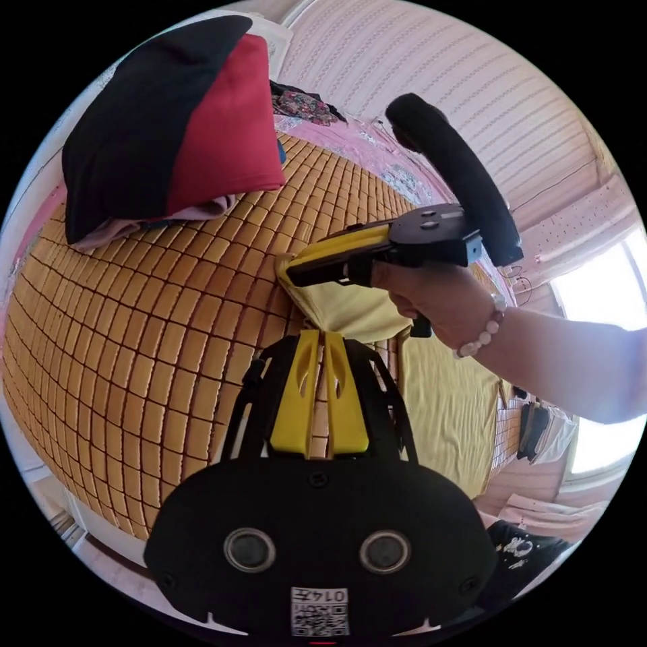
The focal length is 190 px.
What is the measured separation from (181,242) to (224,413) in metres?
0.20

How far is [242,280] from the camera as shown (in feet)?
0.64

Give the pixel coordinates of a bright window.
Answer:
(599, 283)

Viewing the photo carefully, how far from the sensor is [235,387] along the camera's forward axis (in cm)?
16.3

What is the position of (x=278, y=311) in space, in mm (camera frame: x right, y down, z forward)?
(-53, -20, 204)

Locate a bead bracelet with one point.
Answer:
(482, 336)

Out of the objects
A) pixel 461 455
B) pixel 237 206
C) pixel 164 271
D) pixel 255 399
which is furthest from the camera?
pixel 461 455

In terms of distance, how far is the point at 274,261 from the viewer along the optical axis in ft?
0.72

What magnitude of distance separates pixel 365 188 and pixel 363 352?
0.46 meters

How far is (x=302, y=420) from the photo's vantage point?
0.223 feet

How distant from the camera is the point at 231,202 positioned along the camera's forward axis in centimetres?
18.7

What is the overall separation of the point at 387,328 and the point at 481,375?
372 mm

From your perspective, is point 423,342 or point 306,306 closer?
point 306,306

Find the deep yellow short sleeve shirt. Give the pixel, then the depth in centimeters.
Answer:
[445,397], 29.2 centimeters

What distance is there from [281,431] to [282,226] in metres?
0.26

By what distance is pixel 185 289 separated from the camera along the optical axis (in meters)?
0.16

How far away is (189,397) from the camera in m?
0.14

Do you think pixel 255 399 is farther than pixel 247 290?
No

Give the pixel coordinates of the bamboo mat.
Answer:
[154,324]

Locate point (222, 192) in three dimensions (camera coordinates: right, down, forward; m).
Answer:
(-0.110, -0.145, 0.151)

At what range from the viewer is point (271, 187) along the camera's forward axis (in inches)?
7.73
